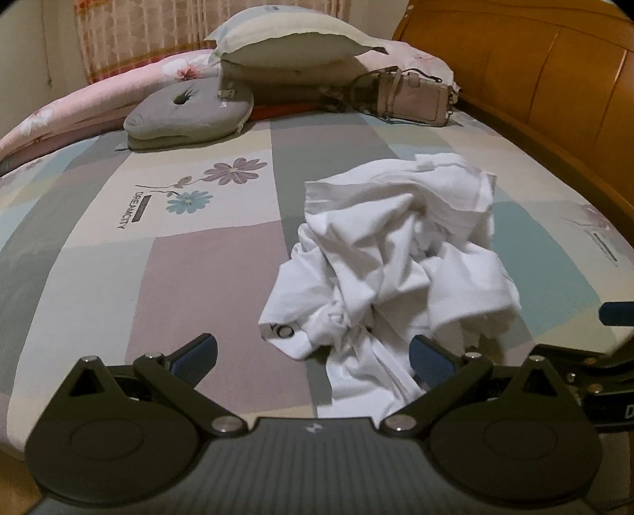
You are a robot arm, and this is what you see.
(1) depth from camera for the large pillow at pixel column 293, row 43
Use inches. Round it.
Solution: about 22in
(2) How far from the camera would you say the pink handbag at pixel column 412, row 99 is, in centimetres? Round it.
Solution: about 69cm
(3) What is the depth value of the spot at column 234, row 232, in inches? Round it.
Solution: about 14in
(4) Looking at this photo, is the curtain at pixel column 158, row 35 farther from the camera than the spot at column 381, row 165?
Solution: yes
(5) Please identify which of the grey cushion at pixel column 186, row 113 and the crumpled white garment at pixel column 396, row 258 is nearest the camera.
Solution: the crumpled white garment
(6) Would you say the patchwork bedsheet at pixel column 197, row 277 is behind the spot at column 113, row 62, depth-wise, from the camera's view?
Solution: no
